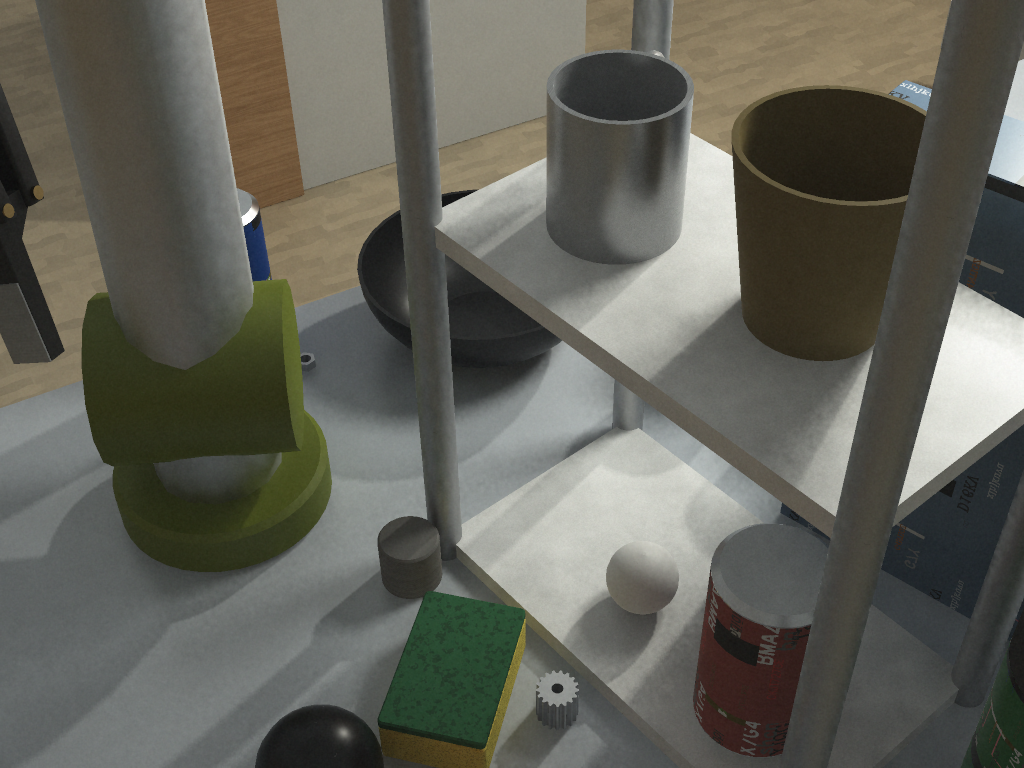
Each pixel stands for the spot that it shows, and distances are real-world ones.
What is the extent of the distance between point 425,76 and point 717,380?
19.2 cm

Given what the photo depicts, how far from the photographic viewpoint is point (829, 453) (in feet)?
1.77

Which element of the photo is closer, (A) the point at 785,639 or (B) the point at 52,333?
(B) the point at 52,333

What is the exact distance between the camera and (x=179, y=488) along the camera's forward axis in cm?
81.9

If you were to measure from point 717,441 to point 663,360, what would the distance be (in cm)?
5.0

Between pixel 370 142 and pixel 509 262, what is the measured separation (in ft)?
6.66

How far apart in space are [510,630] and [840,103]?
1.132ft

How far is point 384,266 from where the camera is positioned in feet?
3.27

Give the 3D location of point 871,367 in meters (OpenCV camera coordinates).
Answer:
(0.122, -0.006, 0.449)

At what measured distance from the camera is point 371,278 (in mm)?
978

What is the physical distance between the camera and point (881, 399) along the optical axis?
44.9cm

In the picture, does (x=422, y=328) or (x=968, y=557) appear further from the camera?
(x=968, y=557)

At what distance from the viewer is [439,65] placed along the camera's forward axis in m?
2.58

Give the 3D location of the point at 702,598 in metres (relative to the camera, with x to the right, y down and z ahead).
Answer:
(0.114, 0.128, 0.790)

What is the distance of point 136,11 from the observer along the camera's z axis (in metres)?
0.63

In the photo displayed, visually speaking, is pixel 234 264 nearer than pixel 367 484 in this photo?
Yes

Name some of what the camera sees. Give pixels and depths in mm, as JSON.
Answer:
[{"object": "sponge", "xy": [453, 682], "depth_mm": 723}, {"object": "cup", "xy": [814, 241], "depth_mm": 528}]

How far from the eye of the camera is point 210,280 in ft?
2.38
